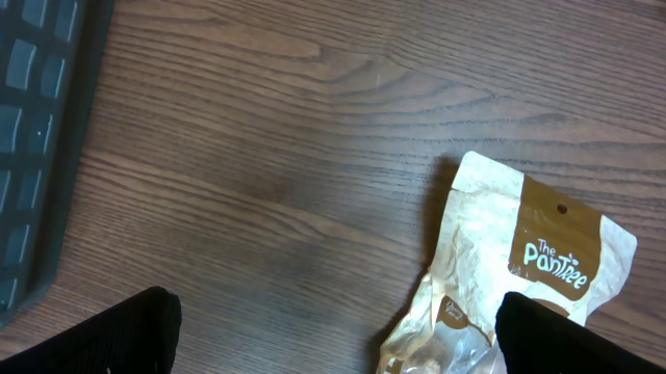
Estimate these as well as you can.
**Question:** In the actual world, the surface at [101, 263] is how far from the surface at [574, 337] in cm? Roughly is fine.
**Answer:** 31 centimeters

**Question:** Please report the distance between the lens and the surface at [201, 320]. I need it in cm. Roughly is fine.
**Answer:** 26 centimeters

**Question:** Need depth of the surface at [51, 225] from the camera. I need it in cm. Roughly is fine.
**Answer:** 24 centimeters

**Question:** Tell me how far into the scene the surface at [101, 263] sits, measured from the camera. I need it in cm. Roughly is fine.
**Answer:** 26 centimeters

**Question:** Please tell me the depth of the surface at [479, 263] as seen from the camera. I need it in cm. Roughly is fine.
**Answer:** 20 centimeters

**Question:** How much greater is the camera distance to the surface at [40, 278] than to the surface at [574, 337] in cm? Roughly is fine.
**Answer:** 18 centimeters

**Question:** How far do you reckon the surface at [253, 201] is from the surface at [40, 278] in cm? Roughly is fine.
**Answer:** 16 centimeters

**Question:** What distance is there between the surface at [201, 320] and the surface at [51, 225] in cm? Roughly is fine.
**Answer:** 13 centimeters

